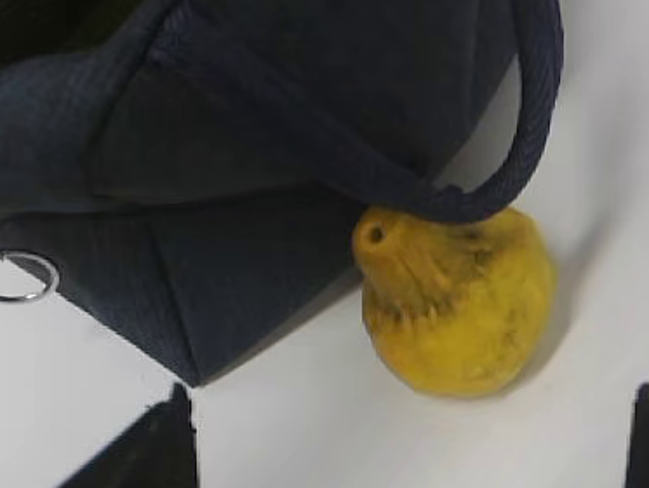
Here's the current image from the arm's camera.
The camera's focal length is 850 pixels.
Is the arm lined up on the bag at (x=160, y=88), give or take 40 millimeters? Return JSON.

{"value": false}

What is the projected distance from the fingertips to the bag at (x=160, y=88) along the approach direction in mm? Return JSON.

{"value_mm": 114}

